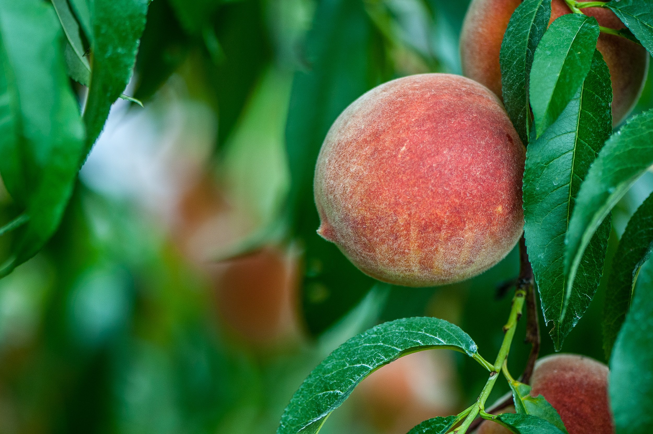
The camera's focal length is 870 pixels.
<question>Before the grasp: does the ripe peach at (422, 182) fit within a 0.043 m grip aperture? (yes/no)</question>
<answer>no</answer>
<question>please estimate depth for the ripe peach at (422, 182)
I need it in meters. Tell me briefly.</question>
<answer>That's 0.284 m.</answer>
